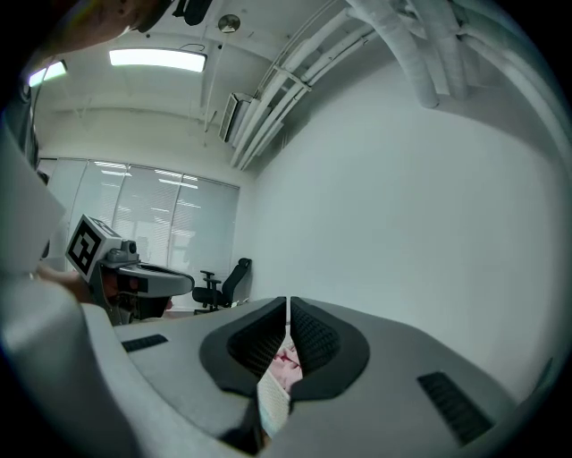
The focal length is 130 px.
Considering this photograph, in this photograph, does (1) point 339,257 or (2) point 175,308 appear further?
(2) point 175,308

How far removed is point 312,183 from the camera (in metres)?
1.12

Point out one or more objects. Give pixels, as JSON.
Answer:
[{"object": "laundry", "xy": [286, 362]}]

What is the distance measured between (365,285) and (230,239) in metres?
2.20

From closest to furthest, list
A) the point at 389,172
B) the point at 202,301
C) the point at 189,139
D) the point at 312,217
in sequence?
1. the point at 389,172
2. the point at 312,217
3. the point at 202,301
4. the point at 189,139

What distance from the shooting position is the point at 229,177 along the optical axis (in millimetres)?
2341

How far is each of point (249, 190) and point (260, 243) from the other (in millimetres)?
1188

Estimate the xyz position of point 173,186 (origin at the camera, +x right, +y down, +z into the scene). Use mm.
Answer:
(-1897, -692, 1852)

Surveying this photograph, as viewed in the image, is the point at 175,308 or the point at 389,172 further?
the point at 175,308

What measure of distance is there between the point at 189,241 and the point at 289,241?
1744 mm

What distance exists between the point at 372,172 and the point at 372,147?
174mm

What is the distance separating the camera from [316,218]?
101.6cm

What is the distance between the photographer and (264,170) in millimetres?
2254

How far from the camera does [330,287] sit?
31.85 inches

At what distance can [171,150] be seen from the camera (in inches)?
70.89

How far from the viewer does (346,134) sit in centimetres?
84.7

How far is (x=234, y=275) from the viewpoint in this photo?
2022 mm

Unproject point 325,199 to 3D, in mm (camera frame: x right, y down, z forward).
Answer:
(290, -209, 964)
